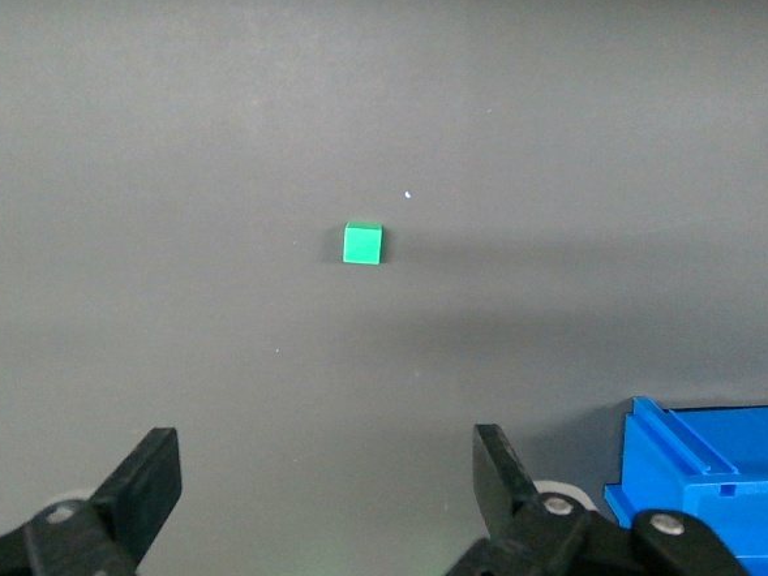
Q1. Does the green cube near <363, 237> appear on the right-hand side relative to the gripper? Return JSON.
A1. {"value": true}

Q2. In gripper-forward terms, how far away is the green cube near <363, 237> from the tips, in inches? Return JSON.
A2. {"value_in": 13.6}

